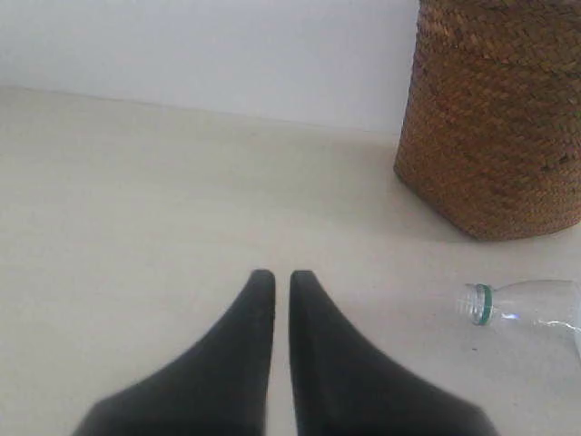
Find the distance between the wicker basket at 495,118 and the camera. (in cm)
39.8 cm.
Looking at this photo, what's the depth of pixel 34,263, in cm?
38.3 cm.
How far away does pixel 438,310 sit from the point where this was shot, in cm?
38.5 cm.
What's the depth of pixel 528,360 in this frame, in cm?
35.0 cm.
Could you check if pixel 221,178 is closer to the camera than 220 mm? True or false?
False.
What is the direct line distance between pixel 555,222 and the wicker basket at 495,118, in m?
0.145 m.
